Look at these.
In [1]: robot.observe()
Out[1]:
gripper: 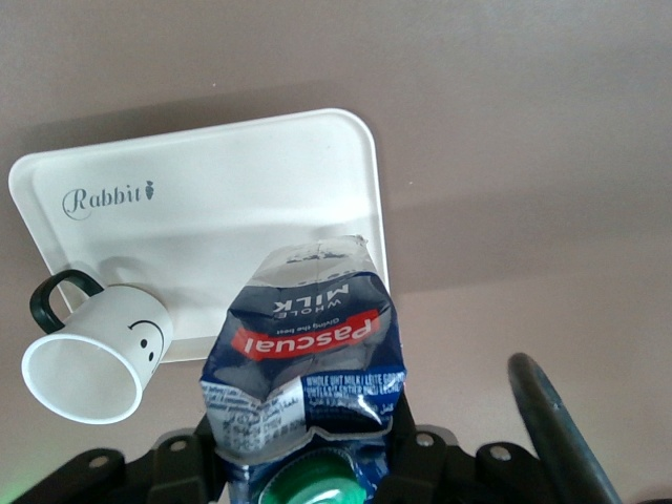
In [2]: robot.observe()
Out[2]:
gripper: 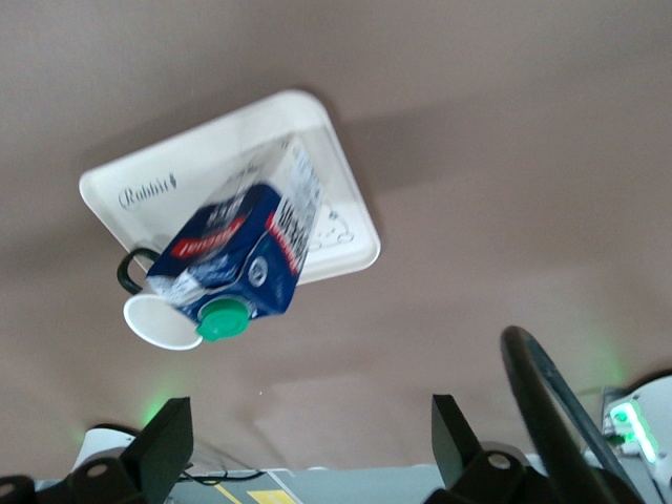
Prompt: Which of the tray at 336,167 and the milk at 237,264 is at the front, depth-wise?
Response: The milk.

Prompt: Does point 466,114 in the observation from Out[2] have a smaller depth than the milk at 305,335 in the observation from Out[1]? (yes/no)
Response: No.

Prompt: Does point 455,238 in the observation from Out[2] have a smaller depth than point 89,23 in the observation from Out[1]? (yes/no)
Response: No.

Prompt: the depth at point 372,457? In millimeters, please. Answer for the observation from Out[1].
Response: 129 millimetres.

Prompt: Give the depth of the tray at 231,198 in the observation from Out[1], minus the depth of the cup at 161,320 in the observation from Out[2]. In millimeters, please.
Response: -163 millimetres.

